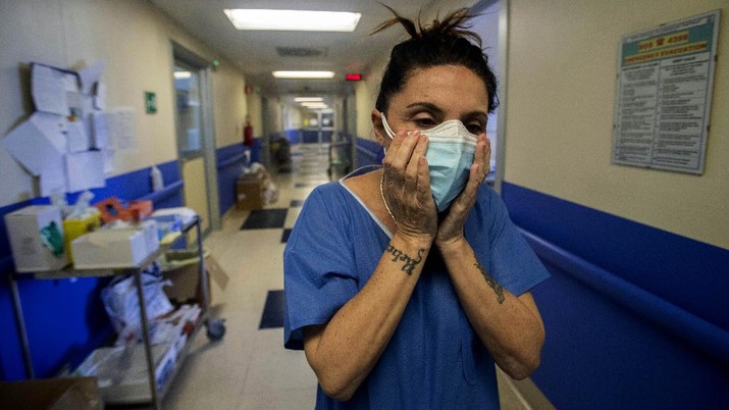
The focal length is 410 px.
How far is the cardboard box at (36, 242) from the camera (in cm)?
158.5
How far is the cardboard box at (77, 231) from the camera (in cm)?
170.9
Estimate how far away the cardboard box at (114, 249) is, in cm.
166.4
